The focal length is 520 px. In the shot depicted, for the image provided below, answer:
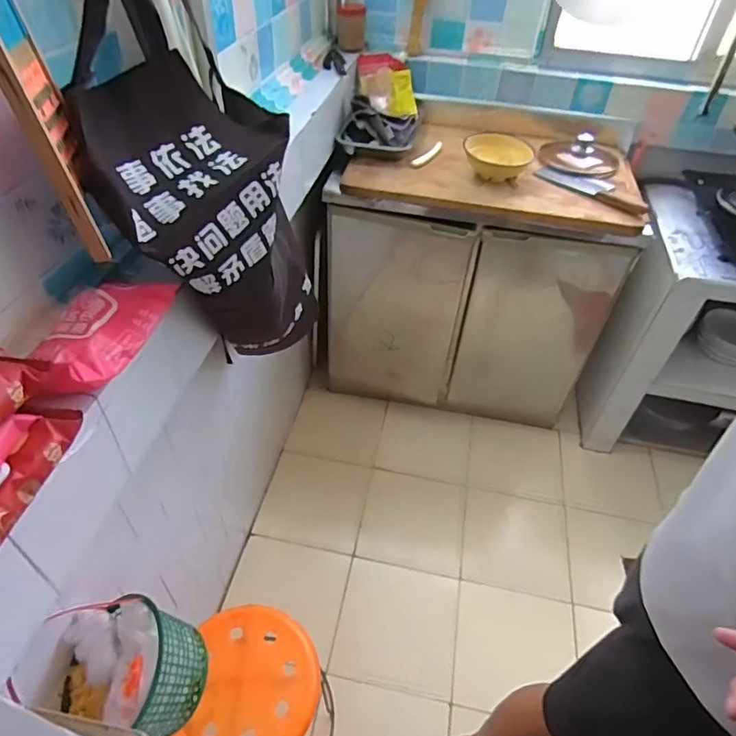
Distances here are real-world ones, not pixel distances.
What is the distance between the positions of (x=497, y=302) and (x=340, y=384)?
0.58 m

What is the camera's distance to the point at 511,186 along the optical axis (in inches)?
51.90

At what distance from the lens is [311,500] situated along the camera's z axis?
1.59m

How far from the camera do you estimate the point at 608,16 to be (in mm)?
1646

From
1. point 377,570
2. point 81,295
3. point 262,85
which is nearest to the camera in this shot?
point 81,295

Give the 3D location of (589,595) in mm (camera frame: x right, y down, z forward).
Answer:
(599, 613, 1414)

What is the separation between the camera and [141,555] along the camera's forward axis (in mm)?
877

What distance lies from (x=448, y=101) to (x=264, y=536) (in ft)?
4.49

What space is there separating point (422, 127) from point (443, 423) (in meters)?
0.92

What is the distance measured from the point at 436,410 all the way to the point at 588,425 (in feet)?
1.66

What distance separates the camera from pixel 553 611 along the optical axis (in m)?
1.40

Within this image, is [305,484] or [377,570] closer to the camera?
[377,570]

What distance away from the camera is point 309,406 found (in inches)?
70.38

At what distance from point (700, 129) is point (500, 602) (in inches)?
56.26

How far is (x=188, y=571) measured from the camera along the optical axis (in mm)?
1084

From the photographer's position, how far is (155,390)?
67.1 centimetres

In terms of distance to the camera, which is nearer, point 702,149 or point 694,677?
point 694,677

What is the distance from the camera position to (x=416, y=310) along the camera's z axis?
1.58 metres

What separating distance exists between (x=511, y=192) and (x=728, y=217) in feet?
2.02

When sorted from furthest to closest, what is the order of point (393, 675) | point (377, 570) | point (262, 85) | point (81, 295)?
point (377, 570) > point (393, 675) > point (262, 85) > point (81, 295)

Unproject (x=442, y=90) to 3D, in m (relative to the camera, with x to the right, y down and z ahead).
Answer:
(0.218, -0.813, 1.535)

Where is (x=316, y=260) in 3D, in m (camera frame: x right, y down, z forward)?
(-0.154, -0.325, 1.577)

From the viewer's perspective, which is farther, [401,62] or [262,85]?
[401,62]
